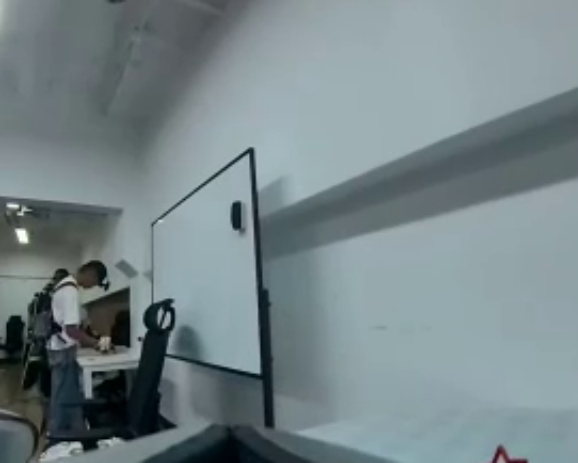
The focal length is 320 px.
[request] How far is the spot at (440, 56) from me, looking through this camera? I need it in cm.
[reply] 88 centimeters
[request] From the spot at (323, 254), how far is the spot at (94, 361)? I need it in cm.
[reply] 179 centimeters
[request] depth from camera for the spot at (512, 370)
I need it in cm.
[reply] 78 centimeters
